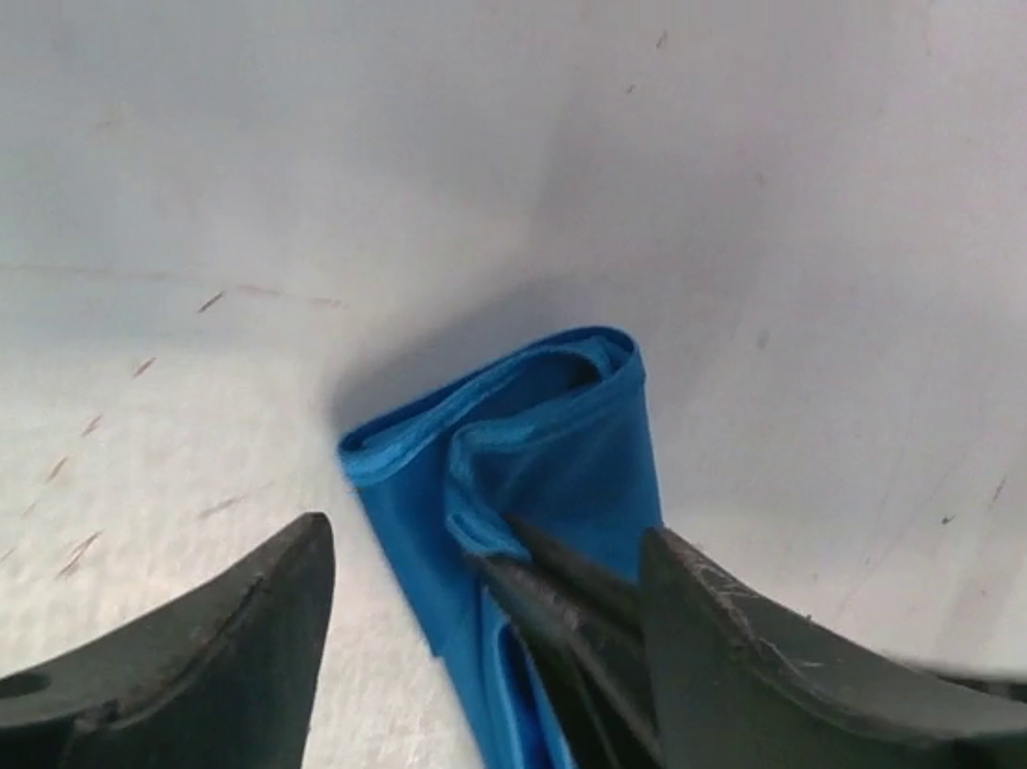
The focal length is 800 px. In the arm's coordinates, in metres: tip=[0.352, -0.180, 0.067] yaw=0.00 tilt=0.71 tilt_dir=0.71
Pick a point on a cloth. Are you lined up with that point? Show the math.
Cloth: pixel (520, 445)
Where the gripper would land if lowered vertically: (362, 444)
Error right in the image ~ 0.036 m
Error up in the image ~ -0.005 m
Image right, in the arm's axes = (cos(yaw), sin(yaw)) = (cos(0.00), sin(0.00)) = (1.000, 0.000)
Image up, in the arm's axes = (-sin(yaw), cos(yaw)) = (0.000, 1.000)
Move = error right * image right + error up * image up = 0.036 * (1.000, 0.000) + (-0.005) * (0.000, 1.000) = (0.036, -0.005) m
Goal = tip + move = (0.352, -0.180) + (0.036, -0.005) = (0.388, -0.185) m
Length of the move = sqrt(0.036**2 + (-0.005)**2) = 0.036 m
Lined up (within 0.02 m)? 0.036 >= 0.02, so no
